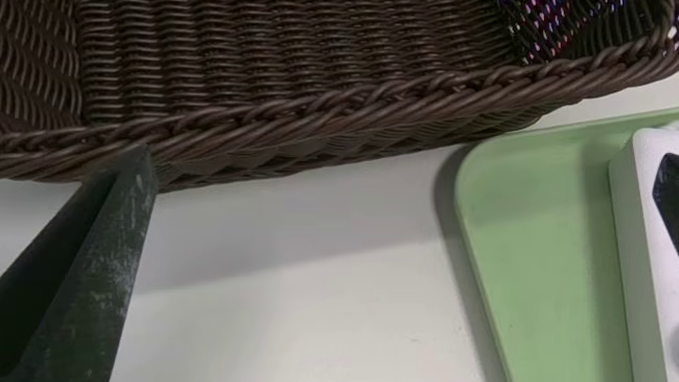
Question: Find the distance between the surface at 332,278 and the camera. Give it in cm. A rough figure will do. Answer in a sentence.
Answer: The surface at 332,278 has a depth from the camera of 31 centimeters.

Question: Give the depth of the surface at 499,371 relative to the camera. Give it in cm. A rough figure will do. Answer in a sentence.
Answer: The distance between the lens and the surface at 499,371 is 30 centimeters.

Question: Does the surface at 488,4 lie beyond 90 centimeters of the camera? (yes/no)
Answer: no

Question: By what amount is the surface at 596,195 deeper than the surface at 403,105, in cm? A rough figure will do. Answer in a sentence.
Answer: The additional distance from the camera to the surface at 596,195, beyond the surface at 403,105, is 9 centimeters.

